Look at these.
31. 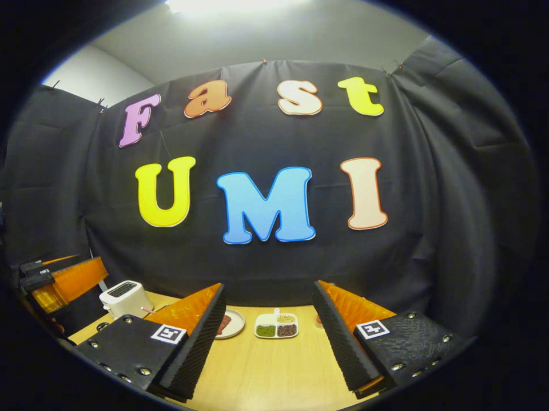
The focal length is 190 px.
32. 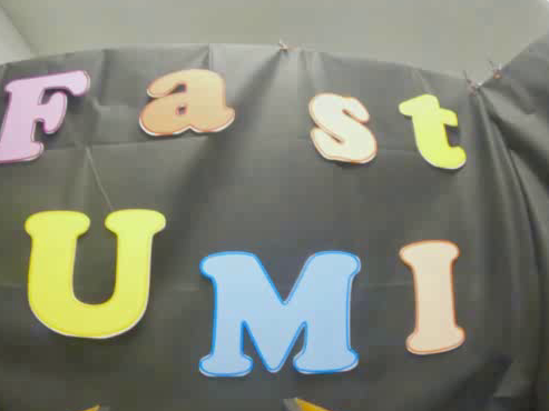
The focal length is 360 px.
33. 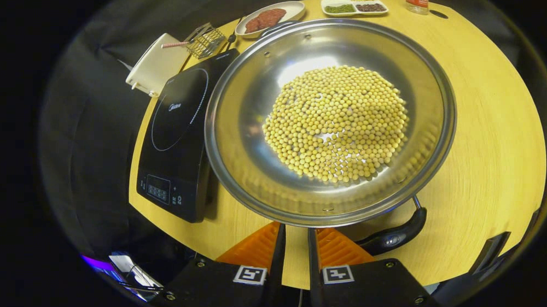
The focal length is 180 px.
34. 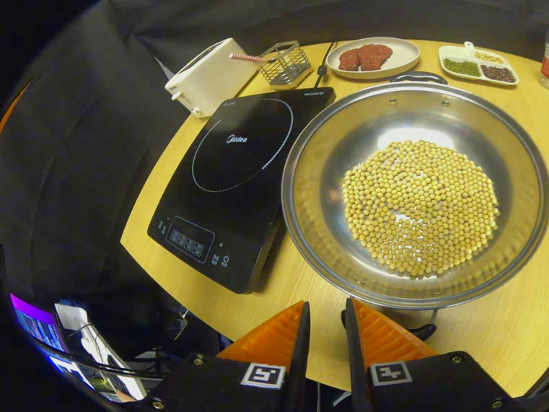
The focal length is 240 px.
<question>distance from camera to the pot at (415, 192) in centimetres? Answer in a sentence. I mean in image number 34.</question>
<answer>The distance from the camera to the pot at (415, 192) is 22.4 cm.</answer>
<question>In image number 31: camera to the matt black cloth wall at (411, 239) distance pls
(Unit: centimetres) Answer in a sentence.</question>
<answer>The range from the camera to the matt black cloth wall at (411, 239) is 61.4 cm.</answer>
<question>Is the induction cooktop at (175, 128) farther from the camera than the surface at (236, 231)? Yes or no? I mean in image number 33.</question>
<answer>Yes</answer>
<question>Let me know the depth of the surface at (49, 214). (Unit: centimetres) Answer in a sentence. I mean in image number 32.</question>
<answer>The camera depth at the surface at (49, 214) is 75.7 cm.</answer>
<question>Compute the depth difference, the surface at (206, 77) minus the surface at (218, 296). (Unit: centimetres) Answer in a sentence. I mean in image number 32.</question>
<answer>The extra depth of the surface at (206, 77) over the surface at (218, 296) is 23.8 cm.</answer>
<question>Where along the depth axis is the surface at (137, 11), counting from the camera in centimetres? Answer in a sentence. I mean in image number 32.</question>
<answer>The surface at (137, 11) has a depth from the camera of 218.5 cm.</answer>
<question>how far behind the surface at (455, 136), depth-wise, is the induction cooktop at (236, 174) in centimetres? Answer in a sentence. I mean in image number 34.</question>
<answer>Depth-wise, the induction cooktop at (236, 174) exceeds the surface at (455, 136) by 12.9 cm.</answer>
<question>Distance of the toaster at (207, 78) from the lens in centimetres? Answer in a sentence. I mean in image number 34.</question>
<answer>The depth of the toaster at (207, 78) is 46.0 cm.</answer>
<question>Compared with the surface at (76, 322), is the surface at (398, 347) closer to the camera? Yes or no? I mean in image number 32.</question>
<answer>No</answer>
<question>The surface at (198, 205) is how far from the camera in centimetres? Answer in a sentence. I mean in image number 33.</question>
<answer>The distance between the lens and the surface at (198, 205) is 23.5 cm.</answer>
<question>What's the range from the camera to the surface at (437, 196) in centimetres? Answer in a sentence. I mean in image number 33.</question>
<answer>From the lens, the surface at (437, 196) is about 13.2 cm away.</answer>
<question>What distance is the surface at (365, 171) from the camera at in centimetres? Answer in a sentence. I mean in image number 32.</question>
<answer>The camera is separated from the surface at (365, 171) by 94.6 cm.</answer>
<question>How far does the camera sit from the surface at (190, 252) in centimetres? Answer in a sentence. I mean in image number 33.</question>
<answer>Along the camera's viewing axis, the surface at (190, 252) is 74.0 cm out.</answer>
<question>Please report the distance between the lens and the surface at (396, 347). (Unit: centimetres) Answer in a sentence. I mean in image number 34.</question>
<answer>The surface at (396, 347) sits 7.3 cm from the camera.</answer>
